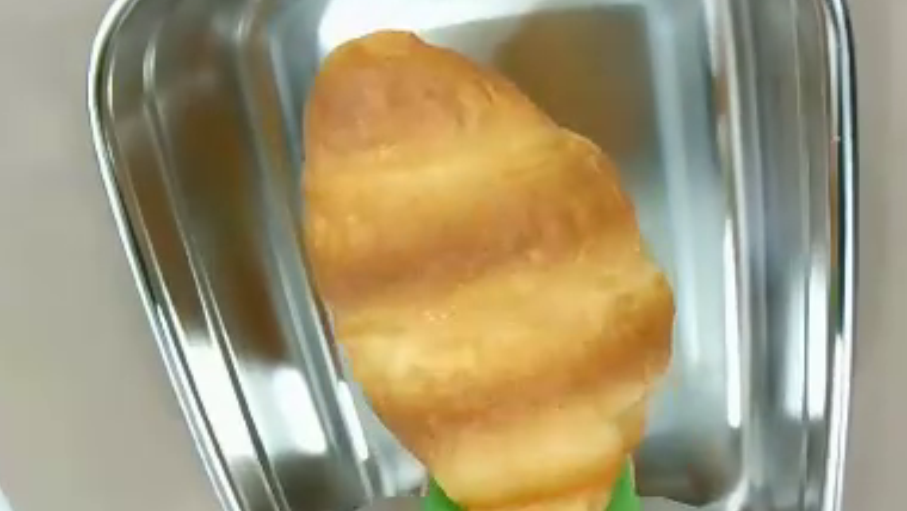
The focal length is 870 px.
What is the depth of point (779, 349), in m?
0.183
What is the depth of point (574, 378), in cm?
10.5
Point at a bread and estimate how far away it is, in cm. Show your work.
Position in the image: (495, 297)
Endpoints: (358, 382), (646, 254)
Size in the image = √((646 − 358)² + (382 − 254)²) = 315 px
Real size ≈ 4.1 cm
Distance = focal length × real size ÷ size in the image = 870 × 4.1 ÷ 315 = 11.3 cm
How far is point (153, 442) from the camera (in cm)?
23.9
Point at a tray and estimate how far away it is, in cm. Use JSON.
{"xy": [655, 1], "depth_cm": 17.5}
